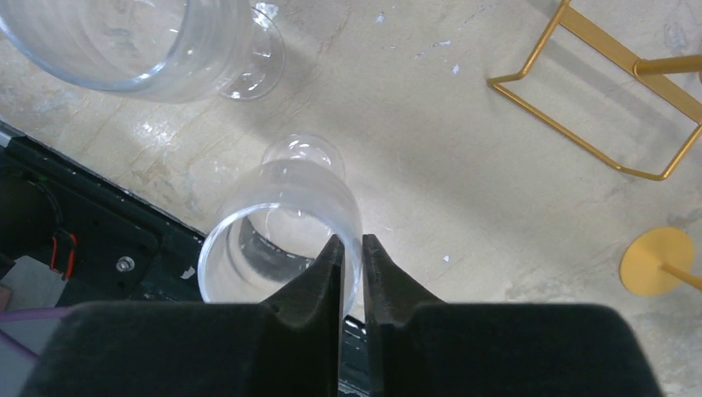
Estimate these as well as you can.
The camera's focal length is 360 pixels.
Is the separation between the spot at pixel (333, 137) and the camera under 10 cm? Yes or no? No
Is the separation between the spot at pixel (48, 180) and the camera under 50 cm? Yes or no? Yes
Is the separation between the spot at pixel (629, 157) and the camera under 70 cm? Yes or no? Yes
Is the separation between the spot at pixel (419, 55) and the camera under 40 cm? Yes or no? Yes
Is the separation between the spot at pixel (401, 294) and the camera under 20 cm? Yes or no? Yes
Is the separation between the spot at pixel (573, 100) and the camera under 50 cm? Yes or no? Yes
